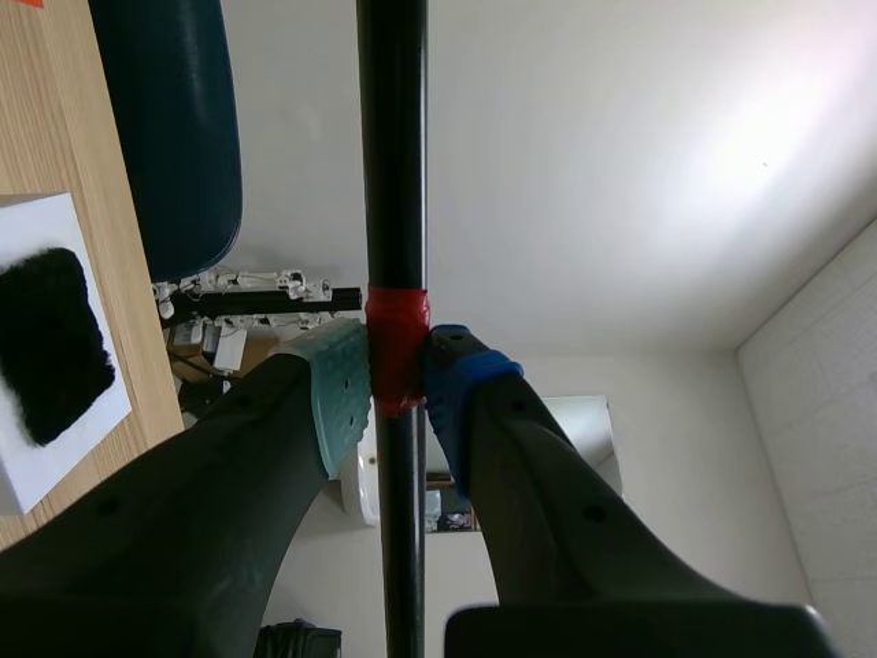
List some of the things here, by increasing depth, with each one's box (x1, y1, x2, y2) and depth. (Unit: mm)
1. white box: [0, 193, 130, 514], 283 mm
2. dark blue chair: [89, 0, 243, 281], 568 mm
3. white box: [212, 328, 247, 371], 2112 mm

